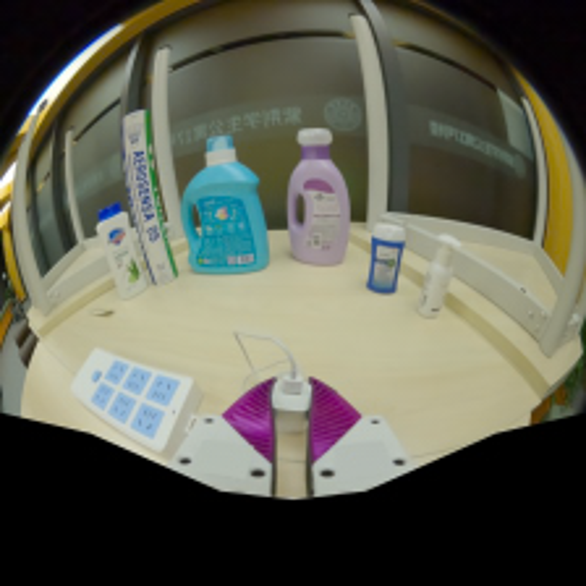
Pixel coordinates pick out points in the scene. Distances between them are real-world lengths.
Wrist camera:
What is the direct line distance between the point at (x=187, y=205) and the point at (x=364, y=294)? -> Approx. 0.388 meters
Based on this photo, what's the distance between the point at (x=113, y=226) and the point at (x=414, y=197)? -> Approx. 0.854 meters
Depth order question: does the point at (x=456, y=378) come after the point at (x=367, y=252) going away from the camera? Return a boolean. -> False
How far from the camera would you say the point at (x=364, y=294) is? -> Approx. 0.378 meters
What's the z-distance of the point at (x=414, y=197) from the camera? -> Approx. 0.651 meters
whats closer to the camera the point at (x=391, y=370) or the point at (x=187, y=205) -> The point at (x=391, y=370)
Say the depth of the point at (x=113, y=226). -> Approx. 0.332 meters
